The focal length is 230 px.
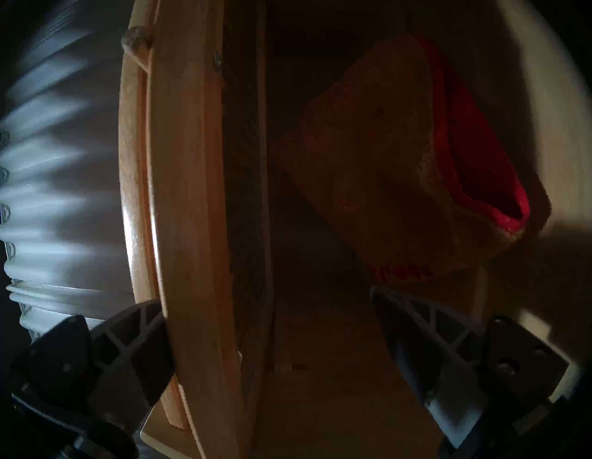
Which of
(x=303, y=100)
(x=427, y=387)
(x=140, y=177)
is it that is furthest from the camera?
(x=303, y=100)

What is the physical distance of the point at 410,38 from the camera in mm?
156

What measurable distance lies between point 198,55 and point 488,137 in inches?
5.62

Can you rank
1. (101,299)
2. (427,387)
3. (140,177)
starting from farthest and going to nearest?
(101,299) → (140,177) → (427,387)

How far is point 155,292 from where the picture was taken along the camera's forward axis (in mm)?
104

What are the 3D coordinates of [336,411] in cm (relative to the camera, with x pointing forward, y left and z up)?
(12.7, -2.7, -11.6)

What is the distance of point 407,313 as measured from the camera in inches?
2.99

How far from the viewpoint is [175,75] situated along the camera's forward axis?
6.2cm

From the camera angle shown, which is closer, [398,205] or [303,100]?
[398,205]

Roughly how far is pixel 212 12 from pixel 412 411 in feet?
0.719

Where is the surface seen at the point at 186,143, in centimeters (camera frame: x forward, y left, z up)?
(6.6, 3.3, 2.6)

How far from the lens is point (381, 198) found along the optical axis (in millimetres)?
182

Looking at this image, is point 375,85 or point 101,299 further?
point 101,299

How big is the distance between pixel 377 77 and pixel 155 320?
0.723 feet

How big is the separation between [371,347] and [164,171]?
205 millimetres

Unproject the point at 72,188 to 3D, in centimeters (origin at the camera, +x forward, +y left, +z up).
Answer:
(90.1, 106.4, 19.3)

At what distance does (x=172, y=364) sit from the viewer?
7.6 centimetres

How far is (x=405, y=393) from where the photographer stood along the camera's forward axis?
13.4 cm

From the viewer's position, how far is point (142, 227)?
0.099 meters

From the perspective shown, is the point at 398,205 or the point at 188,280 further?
the point at 398,205

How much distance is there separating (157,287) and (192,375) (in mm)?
47

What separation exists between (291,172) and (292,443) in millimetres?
209

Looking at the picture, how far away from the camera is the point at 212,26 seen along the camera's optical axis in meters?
0.064
